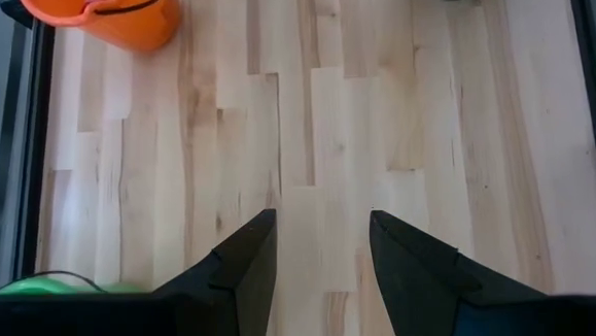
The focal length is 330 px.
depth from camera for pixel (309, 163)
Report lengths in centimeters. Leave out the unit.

42.4

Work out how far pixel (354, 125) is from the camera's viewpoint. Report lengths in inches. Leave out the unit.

16.6

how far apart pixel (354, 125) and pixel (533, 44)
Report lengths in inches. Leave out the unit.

9.2

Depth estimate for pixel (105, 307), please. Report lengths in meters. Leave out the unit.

0.034

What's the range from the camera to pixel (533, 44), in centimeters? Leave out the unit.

40.0

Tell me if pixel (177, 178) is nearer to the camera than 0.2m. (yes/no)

No

